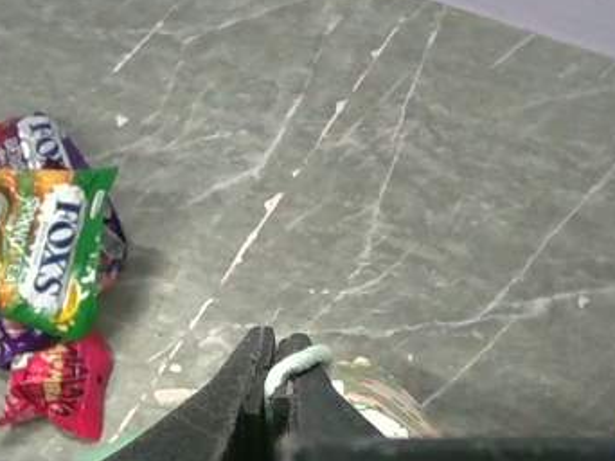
Prompt: Which is nearer in depth, pixel (6, 391) or pixel (374, 238)?
Response: Pixel (6, 391).

Prompt: What distance is pixel (506, 377) from the camera at? Roughly is fine.
Response: ~513 millimeters.

Prompt: How far is pixel (446, 271) from me, looking through this camera? Roughly is fine.
Response: ~563 millimeters.

Prompt: Tell me the distance from the viewpoint to pixel (387, 180). Roughly is fine.
Response: ~612 millimeters.

Prompt: Which one is more distant from the lens: pixel (223, 292) or pixel (259, 350)?
Response: Pixel (223, 292).

Prompt: How much distance lies between pixel (446, 271) and pixel (387, 180), point to point? Roughly is fine.
Response: ~99 millimeters.

